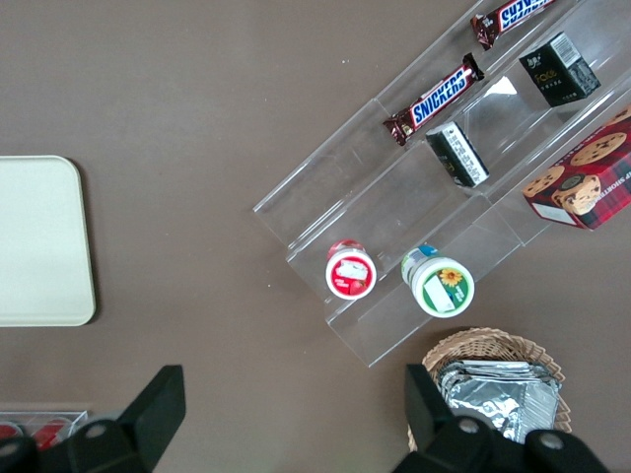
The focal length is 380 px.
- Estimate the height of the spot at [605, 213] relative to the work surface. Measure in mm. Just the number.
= 235
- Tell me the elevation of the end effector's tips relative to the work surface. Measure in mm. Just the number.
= 428
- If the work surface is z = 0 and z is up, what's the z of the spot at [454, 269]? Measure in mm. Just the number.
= 232
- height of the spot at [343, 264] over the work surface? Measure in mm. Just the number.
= 171
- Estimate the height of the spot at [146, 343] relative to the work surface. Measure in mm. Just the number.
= 0
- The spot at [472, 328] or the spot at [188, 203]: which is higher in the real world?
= spot at [472, 328]
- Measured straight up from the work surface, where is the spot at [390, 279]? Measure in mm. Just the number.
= 117
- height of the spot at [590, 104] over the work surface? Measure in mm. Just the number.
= 110
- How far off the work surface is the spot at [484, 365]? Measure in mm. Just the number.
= 68
